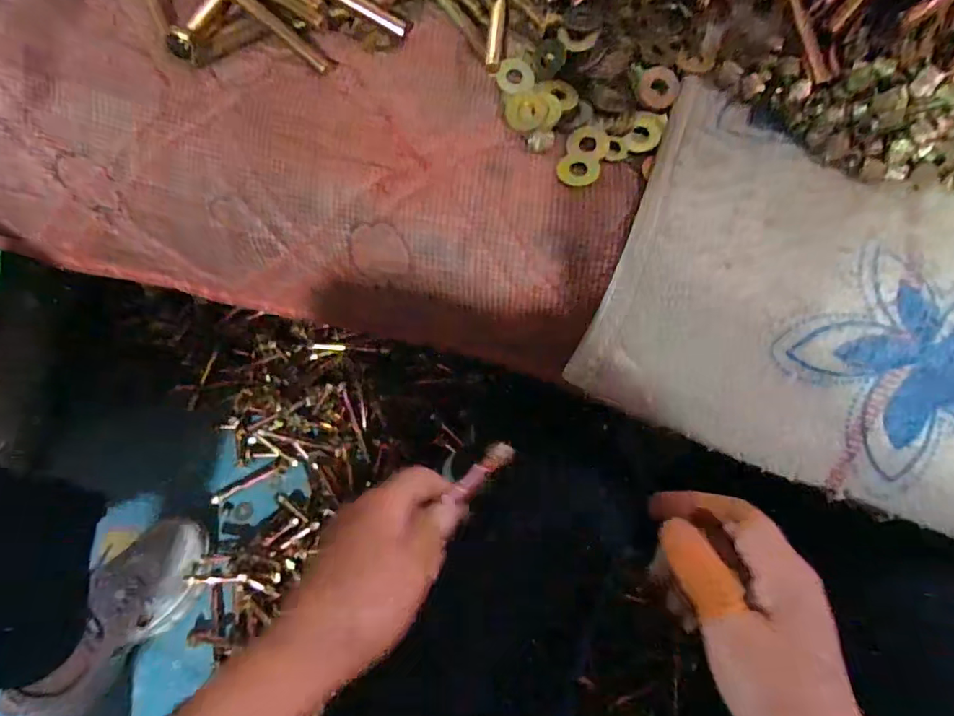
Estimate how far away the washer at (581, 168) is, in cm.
30.4
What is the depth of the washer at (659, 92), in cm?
32.2
